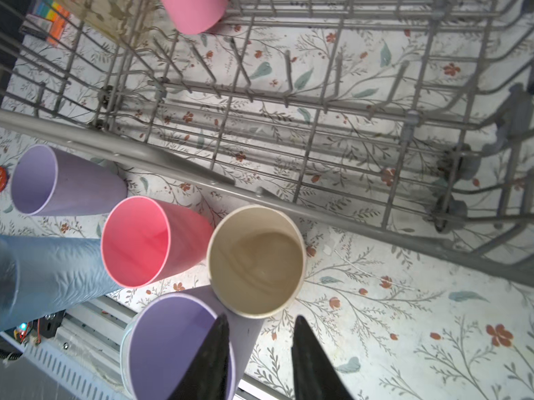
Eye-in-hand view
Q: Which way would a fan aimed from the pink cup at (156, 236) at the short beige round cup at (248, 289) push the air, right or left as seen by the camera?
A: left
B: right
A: B: right
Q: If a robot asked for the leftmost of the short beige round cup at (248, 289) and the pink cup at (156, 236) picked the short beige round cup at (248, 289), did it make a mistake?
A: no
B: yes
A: B: yes
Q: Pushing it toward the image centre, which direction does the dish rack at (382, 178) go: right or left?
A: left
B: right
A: A: left
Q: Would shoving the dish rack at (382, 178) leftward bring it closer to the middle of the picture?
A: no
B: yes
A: B: yes
